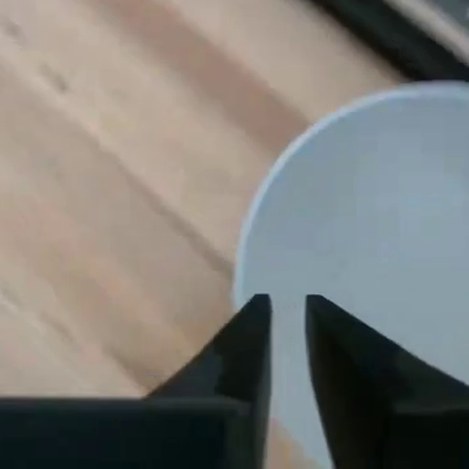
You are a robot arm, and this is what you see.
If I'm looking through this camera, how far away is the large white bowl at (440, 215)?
Approximately 177 millimetres
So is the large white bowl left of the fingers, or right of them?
Right
